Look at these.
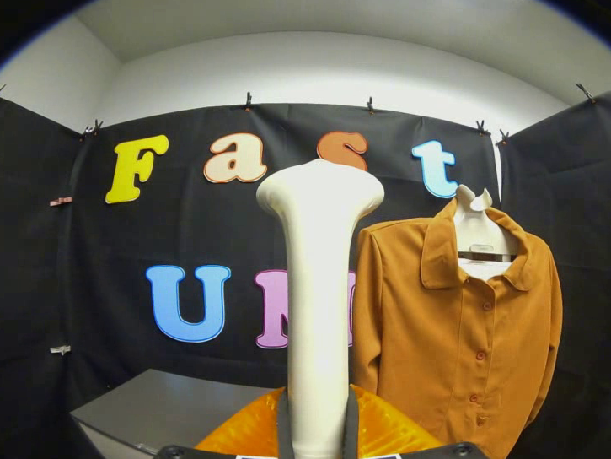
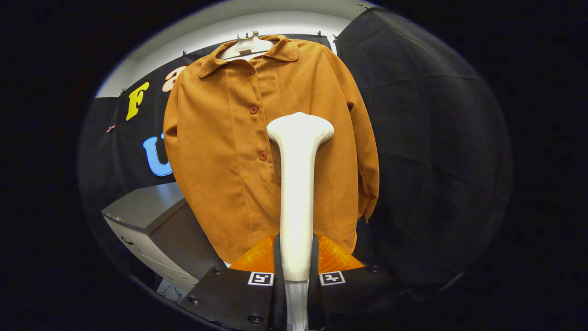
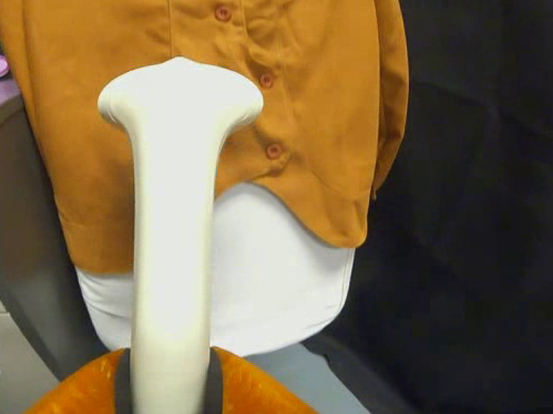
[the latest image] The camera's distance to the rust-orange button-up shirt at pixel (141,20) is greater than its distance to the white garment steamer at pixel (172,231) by 15.8 cm.
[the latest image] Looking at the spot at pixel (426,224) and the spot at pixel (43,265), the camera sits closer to the spot at pixel (43,265).
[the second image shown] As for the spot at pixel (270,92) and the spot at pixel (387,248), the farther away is the spot at pixel (387,248).
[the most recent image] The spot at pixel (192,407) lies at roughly 10.8 cm from the camera.
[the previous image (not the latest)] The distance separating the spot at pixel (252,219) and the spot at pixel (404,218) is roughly 65.3 cm.
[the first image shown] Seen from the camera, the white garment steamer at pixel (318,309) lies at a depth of 12.2 cm.
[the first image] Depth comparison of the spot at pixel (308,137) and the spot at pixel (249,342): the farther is the spot at pixel (308,137).
